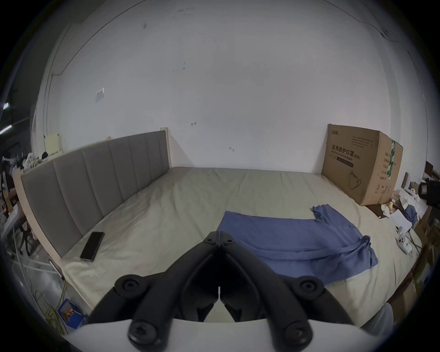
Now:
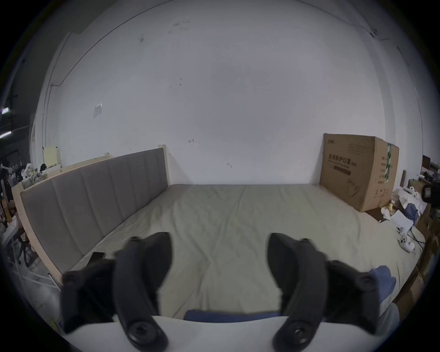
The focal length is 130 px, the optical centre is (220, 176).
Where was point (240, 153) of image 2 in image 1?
[243, 138]
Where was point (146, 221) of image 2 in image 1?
[146, 201]
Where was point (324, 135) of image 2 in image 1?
[329, 125]
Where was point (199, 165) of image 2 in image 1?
[201, 148]
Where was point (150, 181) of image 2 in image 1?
[151, 163]
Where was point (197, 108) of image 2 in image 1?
[201, 92]
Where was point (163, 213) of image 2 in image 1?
[163, 194]
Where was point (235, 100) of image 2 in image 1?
[239, 84]
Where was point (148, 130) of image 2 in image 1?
[150, 113]
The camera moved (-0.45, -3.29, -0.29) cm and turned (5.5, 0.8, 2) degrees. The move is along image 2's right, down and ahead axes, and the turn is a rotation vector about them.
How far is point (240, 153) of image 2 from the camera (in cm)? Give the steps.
In image 1: (243, 138)
Lens distortion: small
With the camera's turn undone = (243, 138) rotated by (-5.5, -0.8, -2) degrees = (240, 151)
Disparity in y = 151 - 153 = -2 px, too small to triangulate
Depth: about 110.1 cm
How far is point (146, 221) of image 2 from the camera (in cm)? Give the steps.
In image 1: (146, 201)
Lens distortion: too large to triangulate
Depth: about 60.2 cm
